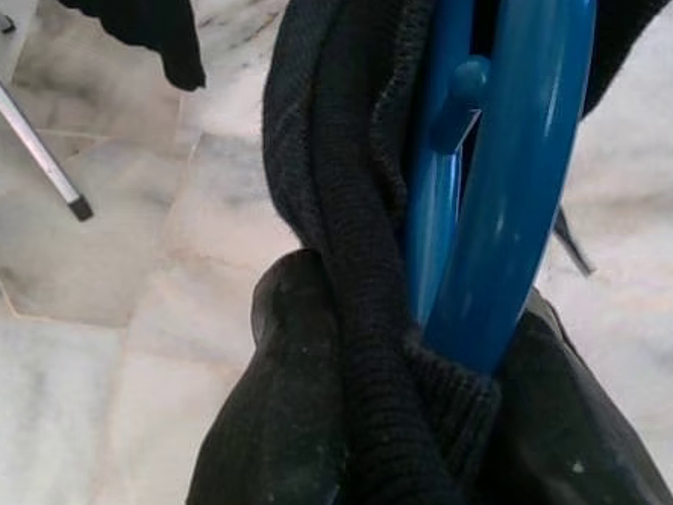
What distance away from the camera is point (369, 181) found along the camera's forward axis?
0.09 m

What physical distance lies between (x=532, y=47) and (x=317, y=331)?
0.04 meters

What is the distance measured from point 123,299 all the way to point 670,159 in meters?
0.82

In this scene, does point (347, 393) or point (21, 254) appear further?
point (21, 254)

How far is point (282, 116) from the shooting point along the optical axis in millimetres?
97

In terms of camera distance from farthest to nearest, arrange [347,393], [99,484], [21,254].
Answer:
1. [21,254]
2. [99,484]
3. [347,393]

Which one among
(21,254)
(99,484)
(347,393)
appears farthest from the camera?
(21,254)

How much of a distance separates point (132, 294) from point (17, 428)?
8.78 inches

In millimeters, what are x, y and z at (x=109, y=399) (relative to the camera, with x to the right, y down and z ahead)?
(-298, 194, 810)

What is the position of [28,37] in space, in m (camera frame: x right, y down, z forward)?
(-0.553, -0.386, 1.111)

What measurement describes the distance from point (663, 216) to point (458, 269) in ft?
3.00

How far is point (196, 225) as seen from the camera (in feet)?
2.98

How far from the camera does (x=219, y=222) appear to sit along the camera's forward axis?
906 millimetres

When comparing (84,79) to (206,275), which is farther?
(84,79)

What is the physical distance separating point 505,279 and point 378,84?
0.150 ft

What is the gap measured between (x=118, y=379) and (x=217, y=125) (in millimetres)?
419

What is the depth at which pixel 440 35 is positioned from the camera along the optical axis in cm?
9.2

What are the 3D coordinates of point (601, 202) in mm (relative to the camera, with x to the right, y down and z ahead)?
(381, -72, 872)

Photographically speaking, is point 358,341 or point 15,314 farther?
point 15,314

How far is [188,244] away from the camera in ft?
2.94

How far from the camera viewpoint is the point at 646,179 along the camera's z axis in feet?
2.89

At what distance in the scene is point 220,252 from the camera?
2.907 ft

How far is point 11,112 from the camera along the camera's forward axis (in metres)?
0.84
